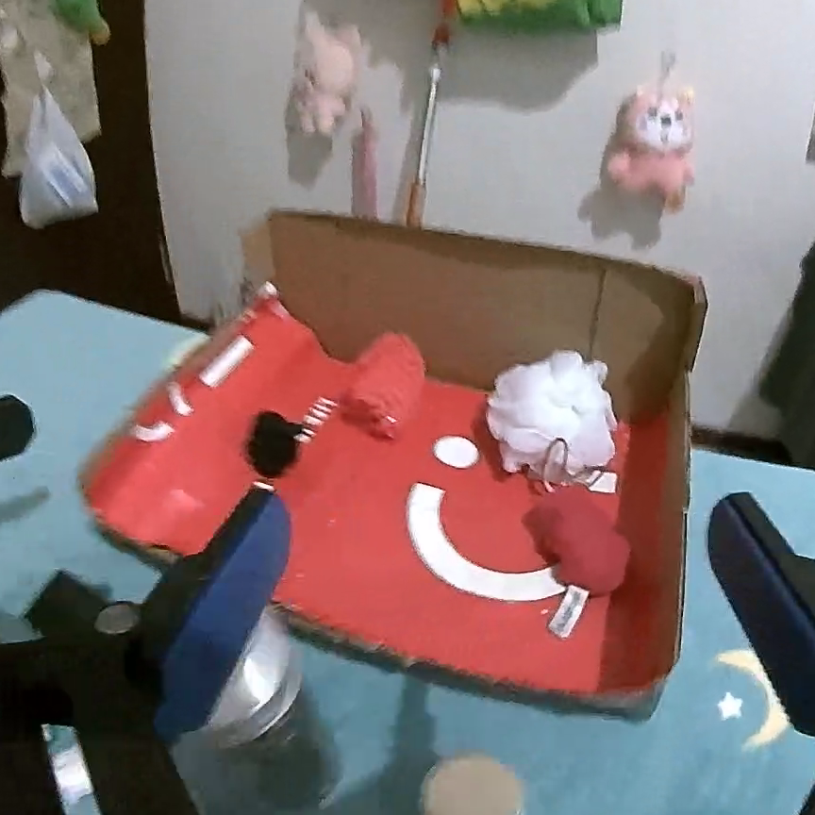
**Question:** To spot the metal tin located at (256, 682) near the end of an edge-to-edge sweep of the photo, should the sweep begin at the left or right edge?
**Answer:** right

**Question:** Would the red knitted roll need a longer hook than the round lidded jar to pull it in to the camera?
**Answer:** yes

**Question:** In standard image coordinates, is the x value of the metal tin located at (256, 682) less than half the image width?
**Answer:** yes

